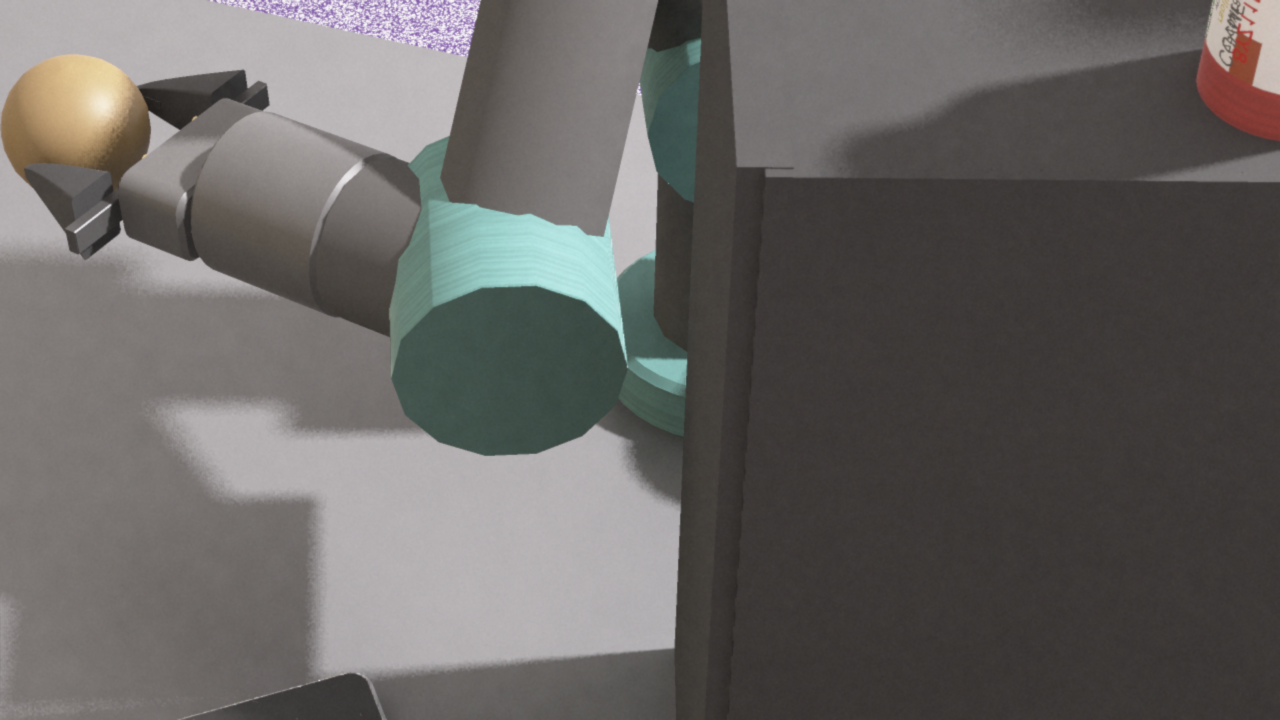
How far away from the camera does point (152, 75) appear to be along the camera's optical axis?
1.408 metres

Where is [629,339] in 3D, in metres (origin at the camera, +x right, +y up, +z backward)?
(-0.005, 0.010, -1.198)

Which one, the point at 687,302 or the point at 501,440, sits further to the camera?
the point at 687,302

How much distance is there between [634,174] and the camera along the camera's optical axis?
1349 millimetres

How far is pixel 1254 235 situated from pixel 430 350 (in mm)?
395

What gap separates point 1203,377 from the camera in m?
0.689

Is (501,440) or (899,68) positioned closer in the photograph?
(899,68)

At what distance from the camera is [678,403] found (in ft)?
3.868

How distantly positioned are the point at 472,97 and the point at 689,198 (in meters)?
0.148

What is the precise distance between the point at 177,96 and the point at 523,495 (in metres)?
0.249

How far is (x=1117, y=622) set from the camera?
2.497 feet

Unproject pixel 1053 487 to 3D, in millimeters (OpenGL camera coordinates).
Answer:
(123, -38, -719)

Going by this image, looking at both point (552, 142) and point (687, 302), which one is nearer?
point (552, 142)

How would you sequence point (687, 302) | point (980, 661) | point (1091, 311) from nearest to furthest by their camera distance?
1. point (1091, 311)
2. point (980, 661)
3. point (687, 302)

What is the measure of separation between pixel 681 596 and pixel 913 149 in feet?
1.322

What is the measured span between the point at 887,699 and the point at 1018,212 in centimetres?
20.5

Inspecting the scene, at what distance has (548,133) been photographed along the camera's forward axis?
97.2 cm

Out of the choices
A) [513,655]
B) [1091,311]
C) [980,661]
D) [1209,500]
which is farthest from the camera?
[513,655]

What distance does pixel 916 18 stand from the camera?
0.692 metres

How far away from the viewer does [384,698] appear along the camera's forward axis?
42.31 inches

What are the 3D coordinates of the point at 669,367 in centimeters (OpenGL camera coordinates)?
(1.4, -0.4, -118.4)

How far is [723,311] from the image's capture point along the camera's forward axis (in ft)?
2.300

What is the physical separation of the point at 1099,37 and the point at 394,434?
0.582 metres
